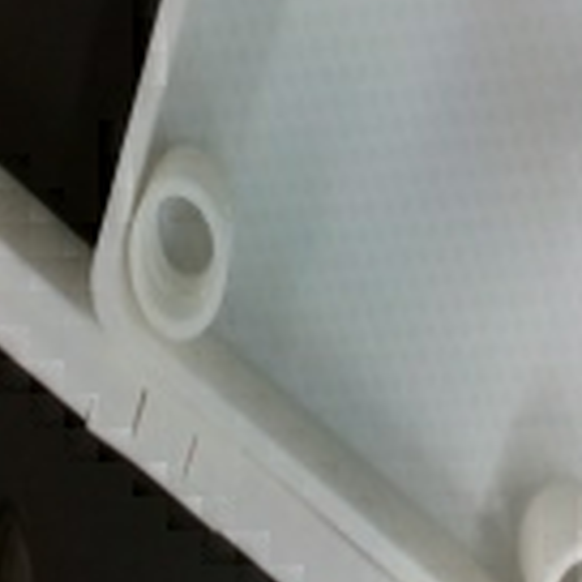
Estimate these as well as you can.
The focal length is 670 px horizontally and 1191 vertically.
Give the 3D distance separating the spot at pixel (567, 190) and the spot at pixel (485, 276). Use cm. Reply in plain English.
Best guess: 3.3 cm.
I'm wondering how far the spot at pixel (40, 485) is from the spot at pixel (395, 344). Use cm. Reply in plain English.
Just about 14.5 cm.
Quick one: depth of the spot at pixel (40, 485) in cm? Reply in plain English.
I'd say 27.3 cm.
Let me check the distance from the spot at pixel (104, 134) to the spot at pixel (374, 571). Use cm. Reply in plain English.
Somewhere around 13.2 cm.
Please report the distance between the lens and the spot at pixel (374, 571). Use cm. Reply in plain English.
The depth is 24.9 cm.
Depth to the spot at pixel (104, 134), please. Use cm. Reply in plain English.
Somewhere near 24.4 cm.
